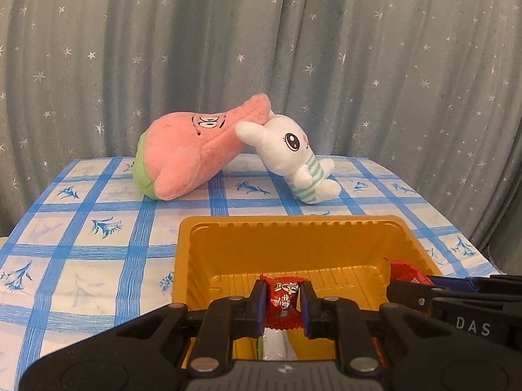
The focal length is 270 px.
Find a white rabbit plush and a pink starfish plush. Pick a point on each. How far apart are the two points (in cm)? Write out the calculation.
White rabbit plush: at (280, 141), depth ≈ 38.0 cm
Pink starfish plush: at (183, 148), depth ≈ 36.1 cm
Gap in the image plane ≈ 13.9 cm
Depth gap = 38.0 - 36.1 = 1.9 cm
Straight-line distance = √(gap in the image plane² + depth gap²) = √(13.9² + 1.9²) = 14.0 cm
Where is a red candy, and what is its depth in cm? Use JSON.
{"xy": [282, 316], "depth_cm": 13.1}
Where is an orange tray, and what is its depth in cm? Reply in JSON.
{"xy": [345, 255], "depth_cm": 33.4}
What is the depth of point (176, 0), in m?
0.408
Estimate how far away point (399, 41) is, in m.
0.586
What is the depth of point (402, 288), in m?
0.178
